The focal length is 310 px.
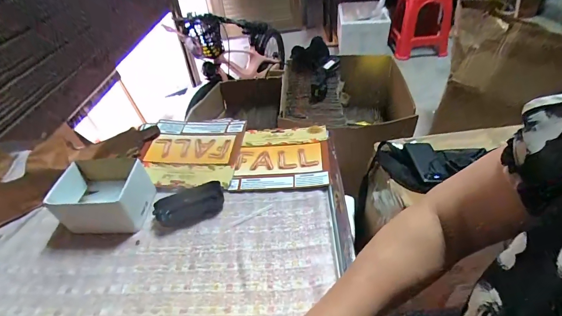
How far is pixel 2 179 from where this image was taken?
61.1cm

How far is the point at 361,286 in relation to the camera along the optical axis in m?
0.321

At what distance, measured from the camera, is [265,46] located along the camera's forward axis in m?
2.063

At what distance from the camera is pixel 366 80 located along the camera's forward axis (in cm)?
140.4

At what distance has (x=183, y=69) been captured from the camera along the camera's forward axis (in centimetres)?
204.7

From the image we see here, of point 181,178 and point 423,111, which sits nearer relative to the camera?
point 181,178

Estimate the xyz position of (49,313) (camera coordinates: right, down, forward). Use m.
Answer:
(-0.303, 0.203, 0.405)

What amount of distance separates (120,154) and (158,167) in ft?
0.289

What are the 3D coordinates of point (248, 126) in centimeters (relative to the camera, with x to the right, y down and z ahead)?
(-16.4, -16.2, 158.6)

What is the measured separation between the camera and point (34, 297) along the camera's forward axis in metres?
0.424

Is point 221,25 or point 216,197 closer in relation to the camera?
point 216,197

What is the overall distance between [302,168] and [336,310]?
268mm

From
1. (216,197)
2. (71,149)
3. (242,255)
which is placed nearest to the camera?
(242,255)

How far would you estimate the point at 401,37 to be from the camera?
2.420 metres

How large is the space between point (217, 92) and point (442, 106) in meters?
1.032

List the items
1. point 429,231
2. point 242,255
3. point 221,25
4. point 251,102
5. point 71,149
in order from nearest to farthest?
point 429,231, point 242,255, point 71,149, point 221,25, point 251,102

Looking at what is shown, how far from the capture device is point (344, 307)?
315 mm

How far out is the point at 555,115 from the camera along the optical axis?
24.3cm

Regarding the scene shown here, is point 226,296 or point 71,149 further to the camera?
point 71,149

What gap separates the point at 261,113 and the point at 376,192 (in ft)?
2.891

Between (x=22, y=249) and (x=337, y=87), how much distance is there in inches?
46.27

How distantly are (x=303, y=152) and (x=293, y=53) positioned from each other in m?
0.870

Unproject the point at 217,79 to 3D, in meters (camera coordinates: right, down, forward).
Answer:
(-0.311, -0.381, 1.506)
